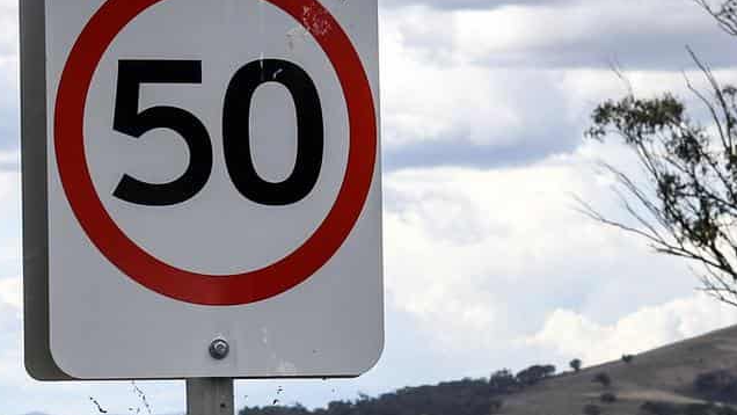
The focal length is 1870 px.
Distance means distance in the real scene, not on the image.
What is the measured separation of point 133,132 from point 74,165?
12 cm

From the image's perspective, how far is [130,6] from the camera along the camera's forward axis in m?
3.22

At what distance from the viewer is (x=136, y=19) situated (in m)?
3.21

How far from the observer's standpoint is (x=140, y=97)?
10.5 ft

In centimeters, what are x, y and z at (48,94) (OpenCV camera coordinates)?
(-55, -19, 317)

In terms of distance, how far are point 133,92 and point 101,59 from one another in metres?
0.08

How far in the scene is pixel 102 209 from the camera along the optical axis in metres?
3.18

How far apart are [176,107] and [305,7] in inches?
11.9

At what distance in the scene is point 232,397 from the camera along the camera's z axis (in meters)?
3.21

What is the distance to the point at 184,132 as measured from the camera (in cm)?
320

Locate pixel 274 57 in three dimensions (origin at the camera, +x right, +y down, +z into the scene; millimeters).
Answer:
(-165, -262, 3254)

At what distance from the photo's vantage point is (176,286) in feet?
10.5

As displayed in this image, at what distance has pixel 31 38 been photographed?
3.26 m

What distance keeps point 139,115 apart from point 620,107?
4394cm

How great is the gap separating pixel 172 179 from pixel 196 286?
191 millimetres

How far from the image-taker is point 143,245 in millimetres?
3189

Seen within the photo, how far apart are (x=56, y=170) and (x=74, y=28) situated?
0.82 ft

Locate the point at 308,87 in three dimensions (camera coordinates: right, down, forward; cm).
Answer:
(-10, -21, 328)
